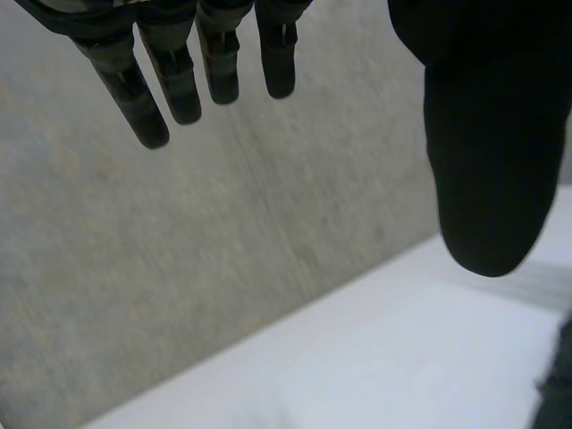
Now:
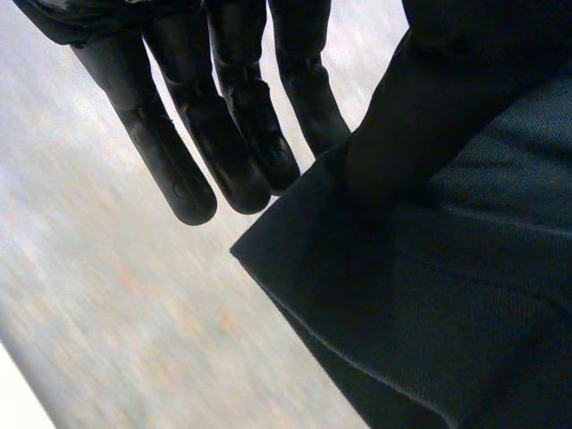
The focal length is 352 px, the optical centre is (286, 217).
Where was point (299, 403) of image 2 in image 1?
[165, 265]
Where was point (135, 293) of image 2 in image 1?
[7, 107]
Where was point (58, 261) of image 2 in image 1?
out of view
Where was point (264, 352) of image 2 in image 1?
[142, 209]
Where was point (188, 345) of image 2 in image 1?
[60, 179]
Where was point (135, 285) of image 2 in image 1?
[9, 98]
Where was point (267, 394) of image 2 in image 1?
[135, 249]
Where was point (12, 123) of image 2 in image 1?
out of view
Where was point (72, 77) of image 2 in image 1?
out of view
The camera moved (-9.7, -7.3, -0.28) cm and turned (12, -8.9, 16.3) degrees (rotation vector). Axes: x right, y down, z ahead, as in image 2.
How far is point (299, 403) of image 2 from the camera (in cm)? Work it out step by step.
In image 1: (165, 265)
Lens distortion: small
Without the rotation = (165, 265) rotated by (-12, 8.9, -16.3) degrees = (247, 365)
Parallax in x = 247 - 299 = -52 px
Pixels from centre = 247 - 286 = -39 px
Depth = (focal length × move right - pixels from centre × move ahead) / parallax = (352 × (-9.7) - (-39) × (-0.28)) / (-52) = (-3414.4 - 10.92) / (-52) = -3425.32 / (-52) = 65.9 cm
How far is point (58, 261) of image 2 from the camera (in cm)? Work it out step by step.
In image 1: out of view, so can't triangulate
Depth by eye ≈ 65.0 cm
